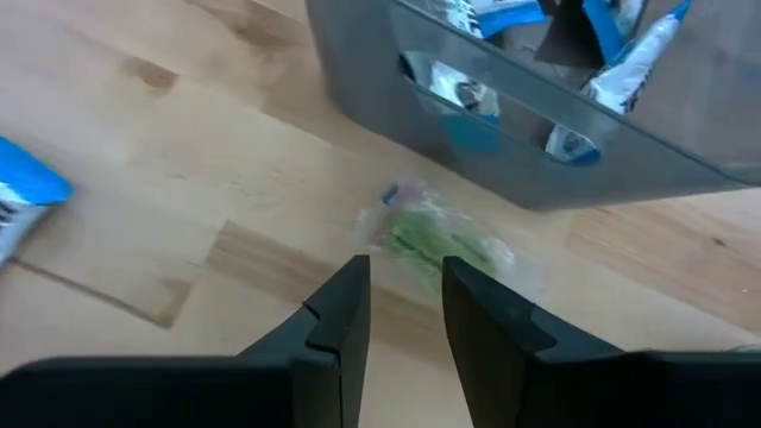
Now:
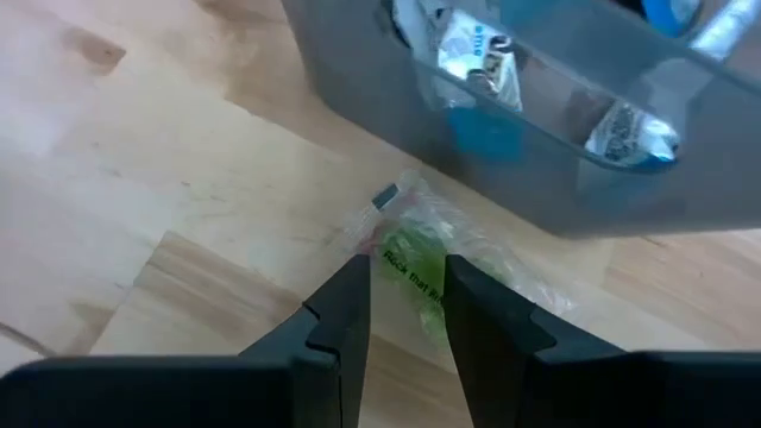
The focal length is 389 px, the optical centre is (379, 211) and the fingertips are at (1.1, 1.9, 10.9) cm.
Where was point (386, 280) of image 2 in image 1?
[395, 258]
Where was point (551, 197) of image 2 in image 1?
[520, 181]
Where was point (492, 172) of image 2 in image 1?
[475, 163]
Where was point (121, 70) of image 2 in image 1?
[176, 92]
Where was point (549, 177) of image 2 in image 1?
[518, 167]
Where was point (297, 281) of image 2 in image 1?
[332, 255]
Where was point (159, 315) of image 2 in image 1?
[228, 286]
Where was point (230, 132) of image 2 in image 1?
[265, 138]
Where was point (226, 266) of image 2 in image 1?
[276, 246]
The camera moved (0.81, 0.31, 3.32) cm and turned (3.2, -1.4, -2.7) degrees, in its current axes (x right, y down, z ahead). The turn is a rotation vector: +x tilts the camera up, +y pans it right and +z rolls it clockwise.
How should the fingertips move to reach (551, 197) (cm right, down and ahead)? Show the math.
Same point in image 1: (520, 181)
Lens distortion: small
Corrected for the turn = (520, 181) rotated by (-3.2, 1.4, 2.7) degrees = (531, 210)
Parallax in x = 531 − 551 = -20 px
Pixels from centre = 531 − 379 = 152 px
Depth = (focal length × move right − pixels from centre × move ahead) / parallax = (389 × 0.81 − 152 × 3.32) / (-20) = (315.09 − 504.64) / (-20) = -189.55 / (-20) = 9.5 cm
Right of the camera = (x − centre x) × depth / focal length = (551 − 379) × 9.5 / 389 = 4.2 cm
Down from the camera = (y − centre y) × depth / focal length = (197 − 211) × 9.5 / 389 = -0.3 cm
From the fingertips = (right, down, depth) − fingertips = (4.2, -0.3, 9.5) − (1.1, 1.9, 10.9) = (3.1, -2.2, -1.4) cm
Would the fingertips close on that exact spot? no
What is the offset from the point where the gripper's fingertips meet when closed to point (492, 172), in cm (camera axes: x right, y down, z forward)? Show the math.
Same point in image 1: (475, 163)
Lens distortion: small, but the point shifts too little to triangulate reliably
Depth by eye ≈ 10.7 cm
Right of the camera = (x − centre x) × depth / focal length = (492 − 379) × 10.7 / 389 = 3.1 cm
Down from the camera = (y − centre y) × depth / focal length = (172 − 211) × 10.7 / 389 = -1.1 cm
From the fingertips = (right, down, depth) − fingertips = (3.1, -1.1, 10.7) − (1.1, 1.9, 10.9) = (2.0, -3.0, -0.2) cm
Would the fingertips close on that exact spot? no
